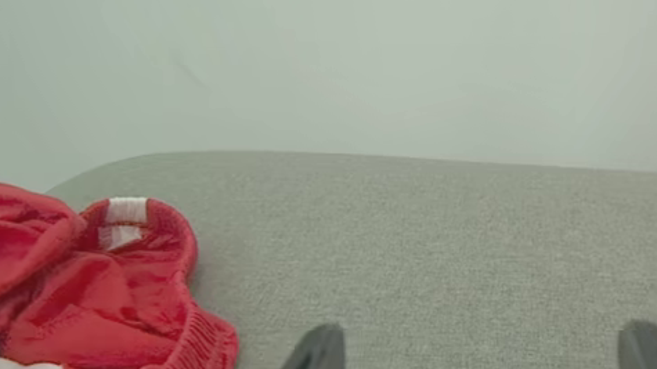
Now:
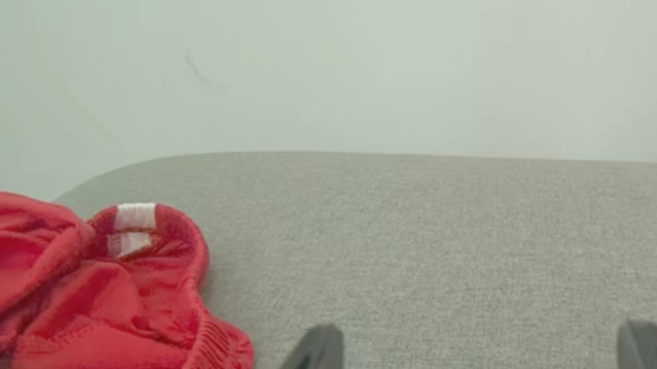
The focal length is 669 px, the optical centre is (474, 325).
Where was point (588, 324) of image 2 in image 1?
[564, 324]
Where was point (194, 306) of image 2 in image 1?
[182, 298]
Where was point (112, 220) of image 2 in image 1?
[104, 213]
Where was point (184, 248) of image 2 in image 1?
[174, 242]
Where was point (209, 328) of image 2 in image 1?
[196, 319]
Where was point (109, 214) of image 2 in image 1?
[101, 207]
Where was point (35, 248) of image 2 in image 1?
[28, 237]
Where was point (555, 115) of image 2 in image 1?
[543, 122]
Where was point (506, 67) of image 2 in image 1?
[496, 74]
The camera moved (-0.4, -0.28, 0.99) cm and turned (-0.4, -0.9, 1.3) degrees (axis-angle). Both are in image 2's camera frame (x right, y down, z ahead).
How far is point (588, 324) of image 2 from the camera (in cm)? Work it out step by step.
Match in image 1: (564, 324)
Lens distortion: small
Without the rotation = (564, 324) rotated by (0.4, 0.9, -1.3) degrees = (575, 317)
Shift in x = 575 - 588 = -13 px
Pixels from centre = 575 - 474 = 101 px
Depth = (focal length * move right - pixels from centre * move ahead) / shift = (669 * (-0.4) - 101 * 0.99) / (-13) = (-267.6 - 99.99) / (-13) = -367.59 / (-13) = 28.3 cm
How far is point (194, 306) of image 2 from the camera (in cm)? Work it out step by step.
Match in image 1: (182, 298)
Lens distortion: small
Without the rotation = (182, 298) rotated by (0.4, 0.9, -1.3) degrees = (194, 300)
Shift in y = 300 - 306 = -6 px, too small to triangulate
Depth: about 26.8 cm
